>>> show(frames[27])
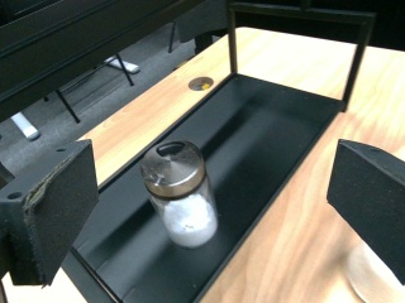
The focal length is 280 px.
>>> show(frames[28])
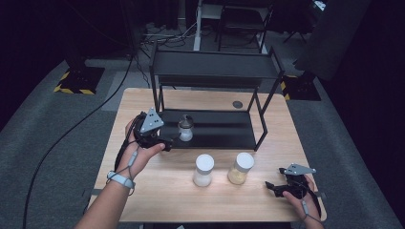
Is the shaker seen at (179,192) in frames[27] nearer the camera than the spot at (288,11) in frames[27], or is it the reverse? the shaker seen at (179,192) in frames[27]
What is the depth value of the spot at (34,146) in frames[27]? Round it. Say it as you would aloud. one hundred fifty-eight centimetres
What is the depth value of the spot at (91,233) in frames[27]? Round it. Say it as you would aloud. thirty centimetres
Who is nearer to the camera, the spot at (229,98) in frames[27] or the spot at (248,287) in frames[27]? the spot at (248,287) in frames[27]
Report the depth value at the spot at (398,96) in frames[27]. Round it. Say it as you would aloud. thirty-nine centimetres
